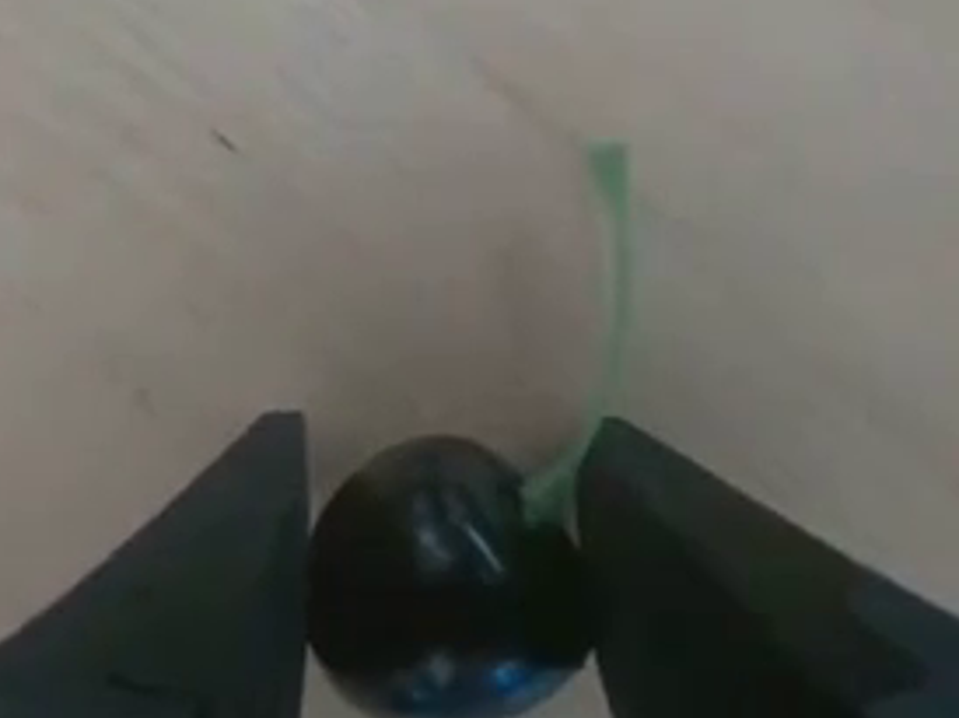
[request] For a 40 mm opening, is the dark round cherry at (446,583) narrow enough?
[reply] Yes
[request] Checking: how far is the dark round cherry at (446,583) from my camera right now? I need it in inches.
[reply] 4 in
